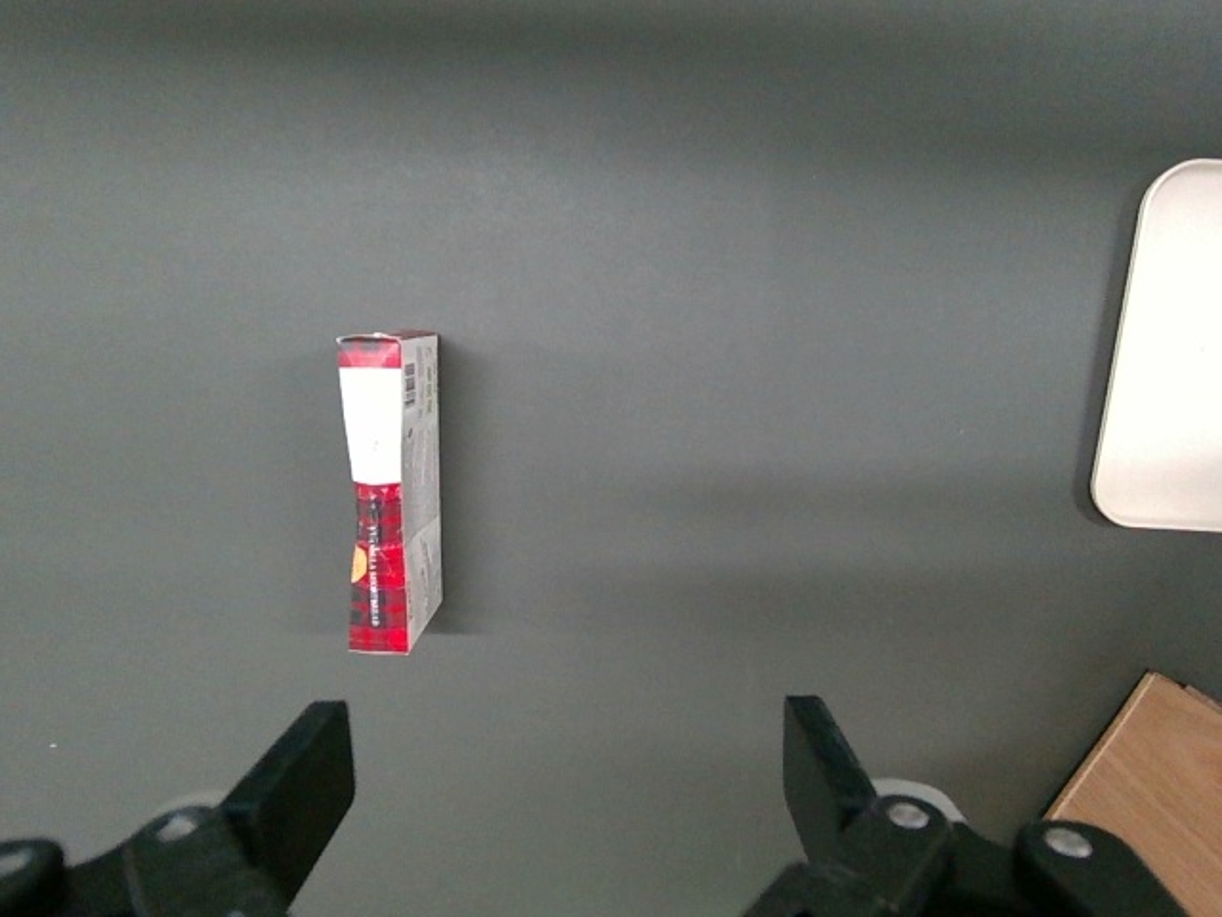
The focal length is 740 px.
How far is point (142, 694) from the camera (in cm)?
58.4
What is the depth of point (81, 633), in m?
0.572
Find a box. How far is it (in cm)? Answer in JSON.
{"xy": [392, 486], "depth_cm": 45.2}
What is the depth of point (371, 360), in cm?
43.4
